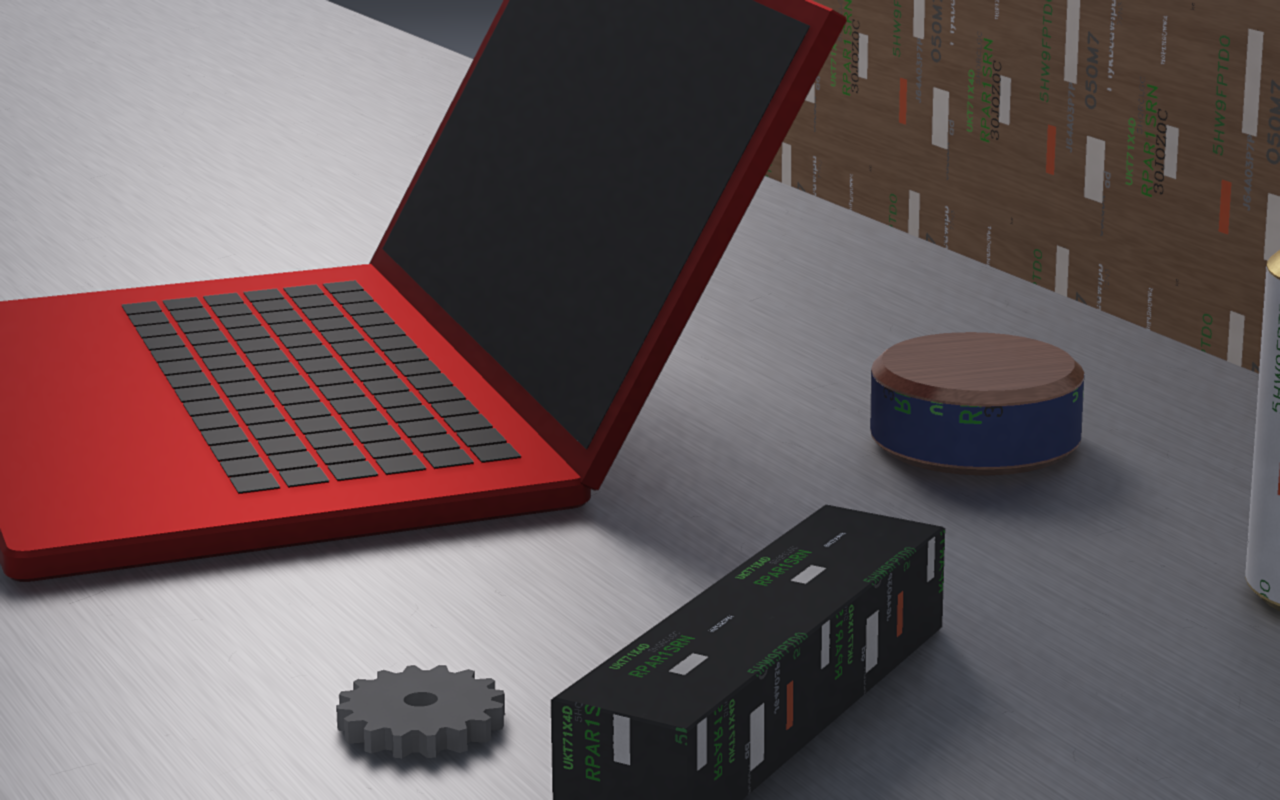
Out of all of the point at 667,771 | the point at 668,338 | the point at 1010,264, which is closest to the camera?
the point at 667,771

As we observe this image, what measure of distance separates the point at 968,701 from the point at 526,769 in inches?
5.78

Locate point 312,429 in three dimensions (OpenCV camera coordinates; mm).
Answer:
(-131, 12, 1080)

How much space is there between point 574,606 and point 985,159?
1.00 metres

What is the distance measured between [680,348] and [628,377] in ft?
0.64

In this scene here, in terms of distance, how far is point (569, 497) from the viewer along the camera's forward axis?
1026mm

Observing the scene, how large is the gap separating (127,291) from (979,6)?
78.0 cm

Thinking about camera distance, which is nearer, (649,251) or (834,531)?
(834,531)

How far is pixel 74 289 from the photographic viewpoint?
1318 millimetres

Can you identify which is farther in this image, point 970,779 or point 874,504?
point 874,504

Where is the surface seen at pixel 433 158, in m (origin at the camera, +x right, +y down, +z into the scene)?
(-0.099, -0.116, 1.295)

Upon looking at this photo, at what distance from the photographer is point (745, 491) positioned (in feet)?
3.43

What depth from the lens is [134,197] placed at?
4.885 feet

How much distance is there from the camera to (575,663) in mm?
894

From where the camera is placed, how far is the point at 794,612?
83.8cm

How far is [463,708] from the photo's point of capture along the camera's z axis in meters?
0.84

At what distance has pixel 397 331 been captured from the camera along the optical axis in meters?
1.20
